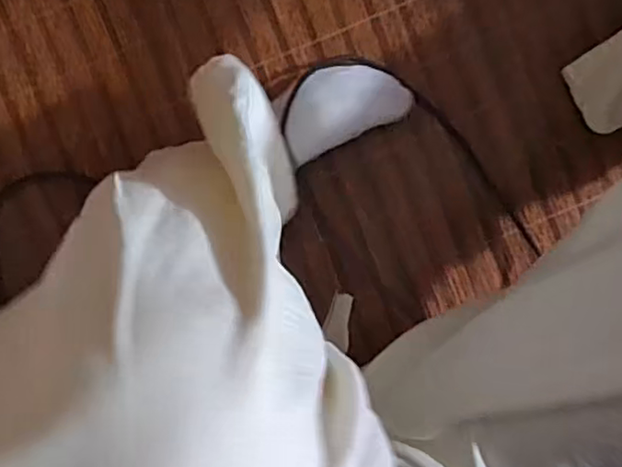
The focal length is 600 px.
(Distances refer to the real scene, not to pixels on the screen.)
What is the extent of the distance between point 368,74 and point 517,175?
0.176 meters

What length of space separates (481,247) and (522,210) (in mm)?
51

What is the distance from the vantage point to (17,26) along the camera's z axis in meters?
0.599

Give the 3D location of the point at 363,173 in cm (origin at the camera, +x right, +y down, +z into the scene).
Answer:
(5.1, -5.6, 61.5)

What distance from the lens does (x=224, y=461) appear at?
15.3 cm

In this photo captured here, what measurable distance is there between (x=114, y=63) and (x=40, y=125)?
0.310 ft

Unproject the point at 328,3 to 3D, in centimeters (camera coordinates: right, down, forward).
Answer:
(1.5, -21.6, 61.1)

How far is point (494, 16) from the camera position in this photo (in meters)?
0.632

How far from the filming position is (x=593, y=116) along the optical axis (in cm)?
58.5

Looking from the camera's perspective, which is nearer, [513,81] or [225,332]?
[225,332]

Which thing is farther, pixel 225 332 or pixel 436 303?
pixel 436 303

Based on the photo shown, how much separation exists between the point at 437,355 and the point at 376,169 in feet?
0.747

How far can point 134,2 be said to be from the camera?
23.83 inches

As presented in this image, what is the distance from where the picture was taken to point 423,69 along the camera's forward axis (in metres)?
0.617

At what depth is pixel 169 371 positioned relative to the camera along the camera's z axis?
6.51 inches

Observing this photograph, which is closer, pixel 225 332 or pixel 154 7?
pixel 225 332

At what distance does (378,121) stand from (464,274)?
17.2 cm

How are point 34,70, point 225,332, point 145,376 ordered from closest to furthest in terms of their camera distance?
1. point 145,376
2. point 225,332
3. point 34,70

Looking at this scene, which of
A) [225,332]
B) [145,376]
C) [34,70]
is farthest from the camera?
[34,70]

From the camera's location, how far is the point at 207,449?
15.3 centimetres

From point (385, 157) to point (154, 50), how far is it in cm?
24.7

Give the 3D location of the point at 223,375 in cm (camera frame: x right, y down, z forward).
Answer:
(-2.5, 4.1, 16.8)

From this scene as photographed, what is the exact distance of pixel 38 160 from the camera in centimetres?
59.9
